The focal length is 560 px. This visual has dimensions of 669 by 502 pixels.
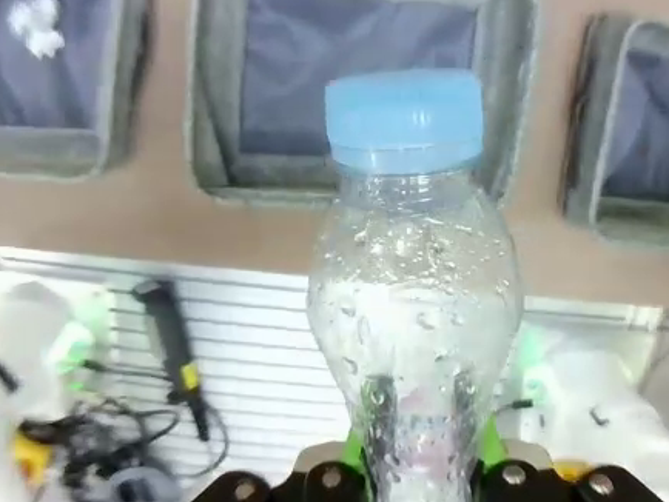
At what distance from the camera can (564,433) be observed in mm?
709

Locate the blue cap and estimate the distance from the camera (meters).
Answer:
(404, 120), 0.094 meters

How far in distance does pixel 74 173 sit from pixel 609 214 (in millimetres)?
539

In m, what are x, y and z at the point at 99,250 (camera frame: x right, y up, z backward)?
(-0.256, 0.002, -0.573)

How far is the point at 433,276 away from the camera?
9.5 cm

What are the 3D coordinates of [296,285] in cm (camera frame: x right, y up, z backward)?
(-5.1, -4.6, -74.9)

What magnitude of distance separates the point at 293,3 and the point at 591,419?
60.2 cm

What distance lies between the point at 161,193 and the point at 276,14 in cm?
21.1

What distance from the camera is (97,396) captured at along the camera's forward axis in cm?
74.9

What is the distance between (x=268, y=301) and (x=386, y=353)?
670 mm

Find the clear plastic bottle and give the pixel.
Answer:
(409, 290)

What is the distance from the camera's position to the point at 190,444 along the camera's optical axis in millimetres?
838

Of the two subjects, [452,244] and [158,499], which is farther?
[158,499]

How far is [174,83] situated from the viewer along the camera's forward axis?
51.3cm

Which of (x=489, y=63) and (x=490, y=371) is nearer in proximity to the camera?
(x=490, y=371)

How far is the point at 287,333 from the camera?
77.4 cm

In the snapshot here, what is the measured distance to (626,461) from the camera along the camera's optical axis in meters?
0.566

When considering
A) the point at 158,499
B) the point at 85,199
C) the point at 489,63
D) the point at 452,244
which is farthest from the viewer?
the point at 158,499

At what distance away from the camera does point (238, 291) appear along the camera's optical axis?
0.753m
